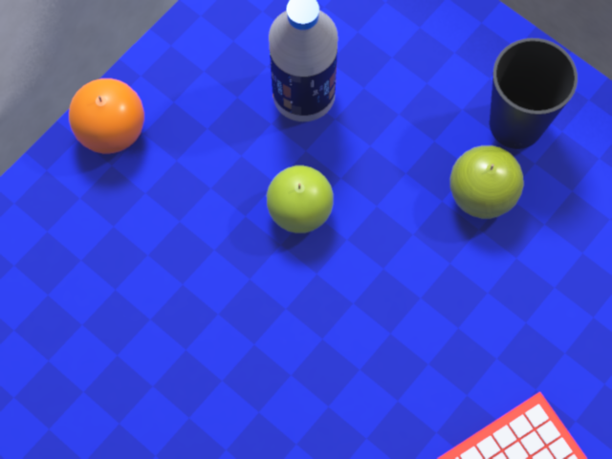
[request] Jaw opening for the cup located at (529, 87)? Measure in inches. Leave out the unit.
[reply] 3
